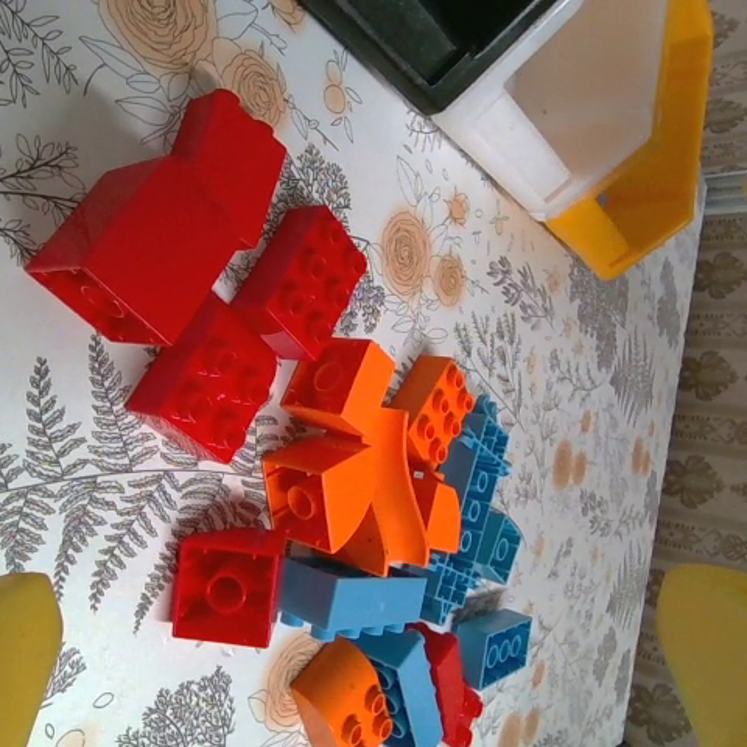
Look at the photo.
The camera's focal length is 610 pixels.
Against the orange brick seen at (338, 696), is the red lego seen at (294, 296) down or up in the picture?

up

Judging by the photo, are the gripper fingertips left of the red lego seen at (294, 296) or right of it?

right

